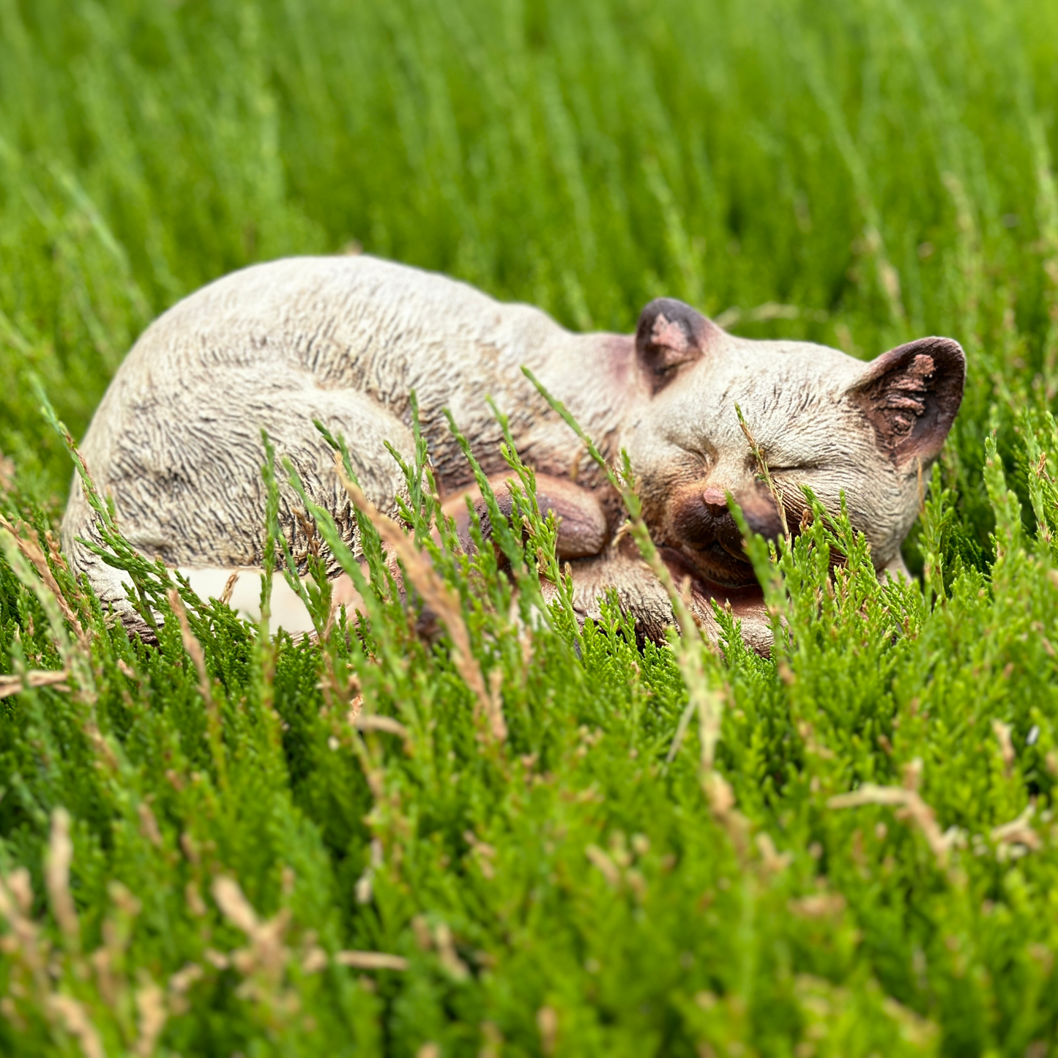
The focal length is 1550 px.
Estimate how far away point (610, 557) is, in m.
0.463
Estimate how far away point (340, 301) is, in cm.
47.8
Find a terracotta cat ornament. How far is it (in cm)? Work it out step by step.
Location: (475, 358)
Endpoints: (94, 421), (939, 440)
Apparent size = sqrt((939 - 94)^2 + (440 - 421)^2) = 845 px
True size ≈ 25.0 cm
Distance = focal length * true size / apparent size = 1550 * 25.0 / 845 = 45.9 cm
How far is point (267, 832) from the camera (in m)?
0.380
